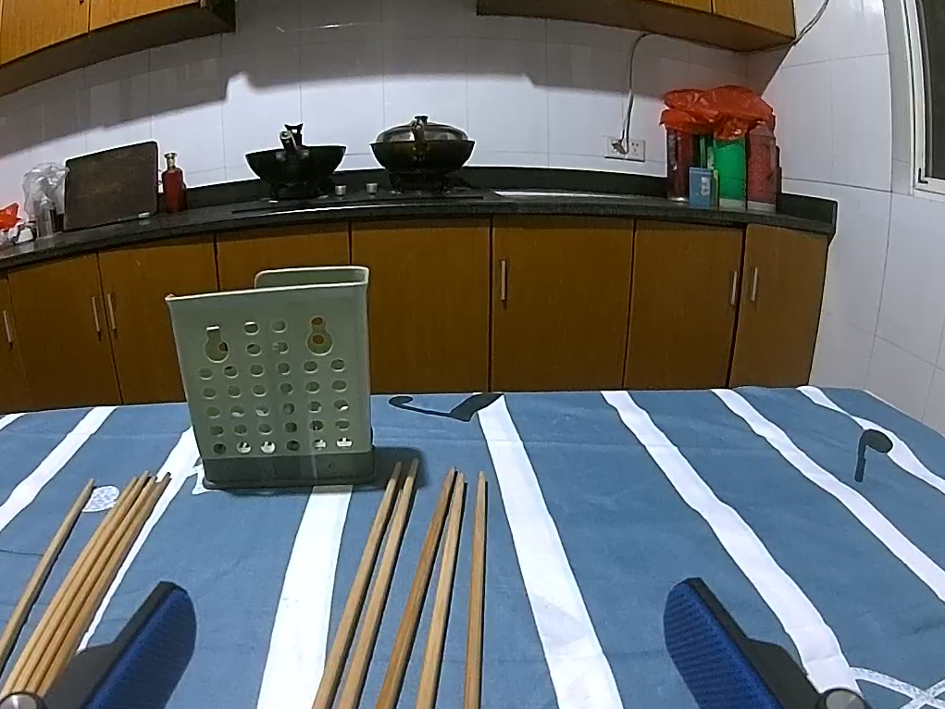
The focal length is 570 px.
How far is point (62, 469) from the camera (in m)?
0.418
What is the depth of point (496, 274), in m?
1.531
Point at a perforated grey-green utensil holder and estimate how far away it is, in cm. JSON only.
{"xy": [273, 364], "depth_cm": 36.3}
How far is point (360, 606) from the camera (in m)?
0.286
